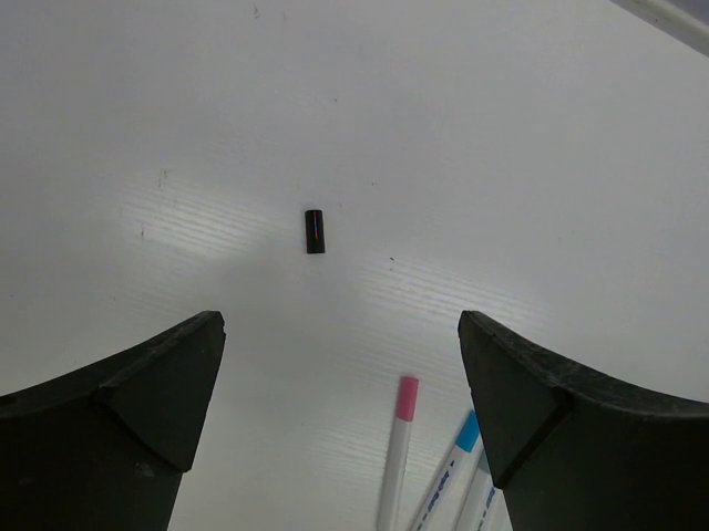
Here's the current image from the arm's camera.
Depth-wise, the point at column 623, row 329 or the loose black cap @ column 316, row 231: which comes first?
Should be the loose black cap @ column 316, row 231.
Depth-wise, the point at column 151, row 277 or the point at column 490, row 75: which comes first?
Should be the point at column 151, row 277.
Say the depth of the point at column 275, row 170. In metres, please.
The depth is 0.298 m.
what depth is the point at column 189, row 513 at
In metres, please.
0.290 m from the camera.
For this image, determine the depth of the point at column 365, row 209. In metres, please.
0.313 m from the camera.
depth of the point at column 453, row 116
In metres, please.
0.326 m or so.
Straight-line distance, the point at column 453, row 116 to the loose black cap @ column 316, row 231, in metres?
My estimate is 0.138 m.
